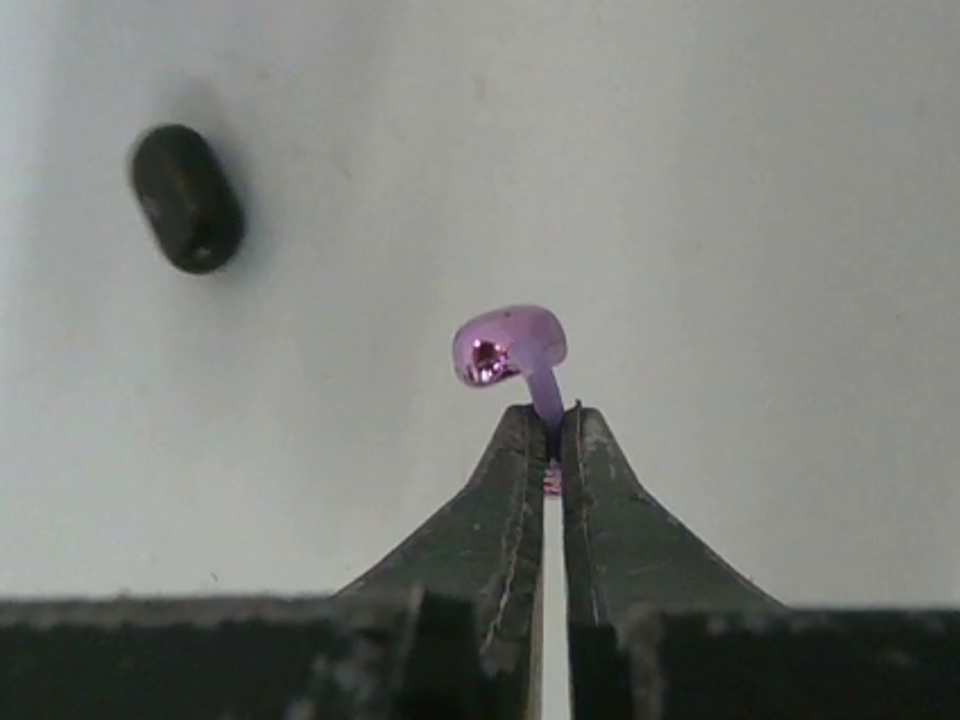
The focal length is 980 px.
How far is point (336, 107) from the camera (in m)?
0.385
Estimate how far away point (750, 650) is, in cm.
3.3
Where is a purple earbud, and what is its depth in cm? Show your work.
Position in the image: (508, 343)
Edge pixels: (456, 370), (551, 370)
Span in the image = 551 - 456 = 95 px
Real span: about 1.5 cm
Distance = focal length * real span / span in the image = 980 * 1.5 / 95 = 15.5 cm
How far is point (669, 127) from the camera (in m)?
0.324
